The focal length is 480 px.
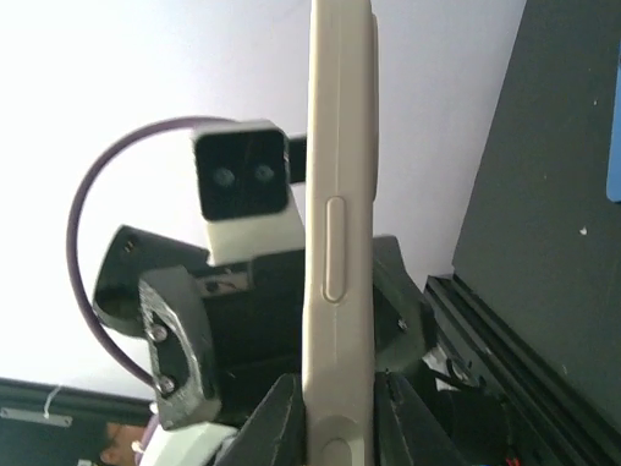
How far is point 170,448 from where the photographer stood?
0.41m

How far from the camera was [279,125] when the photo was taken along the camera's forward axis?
0.65 m

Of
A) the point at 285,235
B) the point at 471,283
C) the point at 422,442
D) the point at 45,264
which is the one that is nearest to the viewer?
the point at 422,442

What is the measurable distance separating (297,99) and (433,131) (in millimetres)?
193

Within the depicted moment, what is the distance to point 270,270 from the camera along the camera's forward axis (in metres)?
0.22

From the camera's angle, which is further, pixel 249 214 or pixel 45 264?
pixel 45 264

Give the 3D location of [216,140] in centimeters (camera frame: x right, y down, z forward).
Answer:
(-4.1, -4.1, 21.0)

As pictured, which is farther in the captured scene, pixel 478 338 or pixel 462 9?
pixel 462 9

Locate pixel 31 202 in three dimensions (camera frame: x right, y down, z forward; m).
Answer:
(-0.378, -0.041, 0.657)

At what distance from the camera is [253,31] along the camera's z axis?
61.8 centimetres

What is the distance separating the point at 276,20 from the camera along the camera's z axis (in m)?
0.62

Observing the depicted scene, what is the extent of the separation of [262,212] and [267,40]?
1.517ft

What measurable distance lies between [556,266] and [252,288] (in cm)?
30.7

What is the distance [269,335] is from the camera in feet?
0.72

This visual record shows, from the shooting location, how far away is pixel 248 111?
0.64m

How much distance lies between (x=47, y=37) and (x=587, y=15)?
616mm

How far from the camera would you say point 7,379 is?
0.72 metres

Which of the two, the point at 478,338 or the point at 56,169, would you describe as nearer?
the point at 478,338

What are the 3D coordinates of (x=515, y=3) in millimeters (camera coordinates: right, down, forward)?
(272, -306, 620)

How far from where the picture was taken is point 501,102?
0.58m

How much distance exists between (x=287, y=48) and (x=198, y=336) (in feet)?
1.78

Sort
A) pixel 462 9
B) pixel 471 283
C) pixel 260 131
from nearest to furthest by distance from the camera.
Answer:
pixel 260 131, pixel 471 283, pixel 462 9

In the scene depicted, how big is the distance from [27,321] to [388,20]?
657 millimetres
